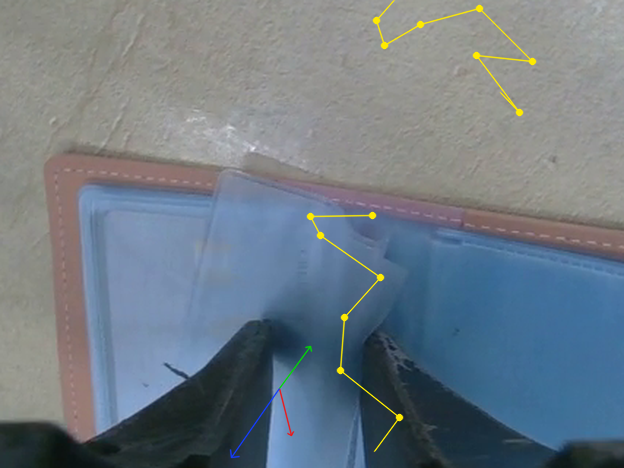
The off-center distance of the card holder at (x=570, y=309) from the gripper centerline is 0.05 m to the right.
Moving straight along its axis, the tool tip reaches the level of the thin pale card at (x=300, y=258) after 0.01 m.
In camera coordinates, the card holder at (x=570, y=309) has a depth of 0.13 m.
